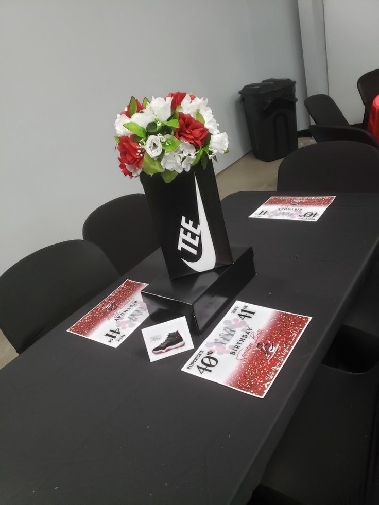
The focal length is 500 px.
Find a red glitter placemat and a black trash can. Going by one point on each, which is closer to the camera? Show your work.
Red glitter placemat: pixel (247, 348), depth ≈ 141.5 cm
Black trash can: pixel (271, 117), depth ≈ 470.2 cm
Depths: 141.5 < 470.2
Answer: red glitter placemat
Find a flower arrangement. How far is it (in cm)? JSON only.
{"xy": [167, 135], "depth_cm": 141.1}
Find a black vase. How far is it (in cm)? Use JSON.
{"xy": [188, 221], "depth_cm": 158.6}
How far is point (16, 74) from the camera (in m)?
3.00
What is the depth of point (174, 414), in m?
1.31
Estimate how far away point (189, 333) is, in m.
1.51
